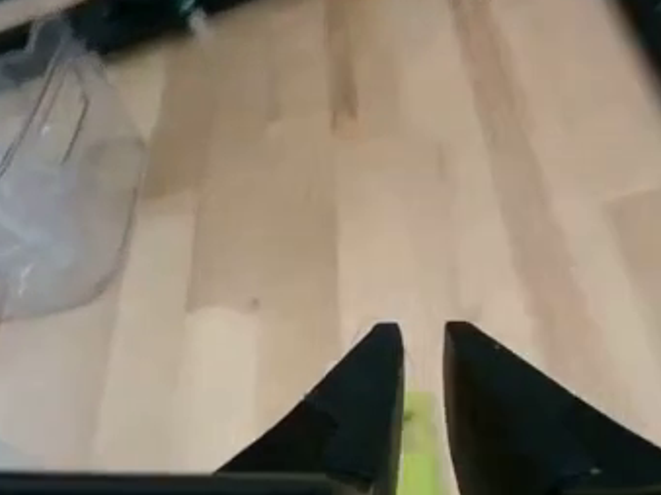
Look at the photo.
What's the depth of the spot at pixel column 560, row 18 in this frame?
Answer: About 39.7 centimetres
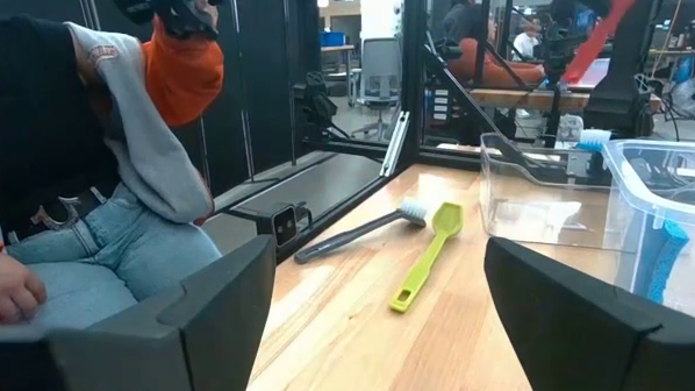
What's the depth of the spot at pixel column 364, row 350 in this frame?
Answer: About 32.4 centimetres
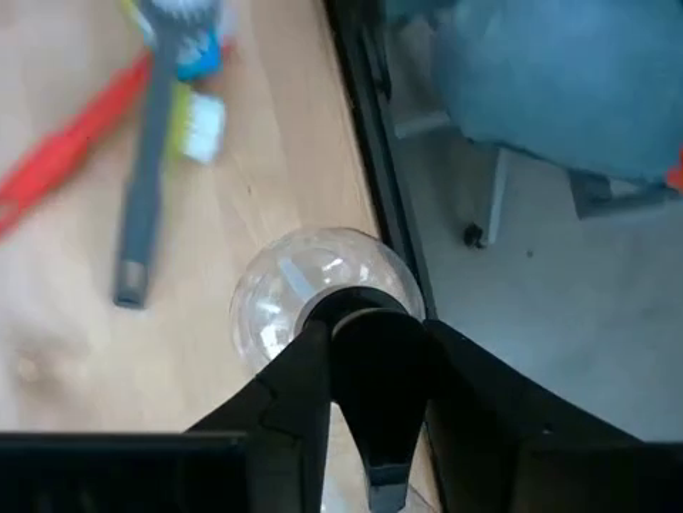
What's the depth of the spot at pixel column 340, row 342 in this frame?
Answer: About 9.4 centimetres
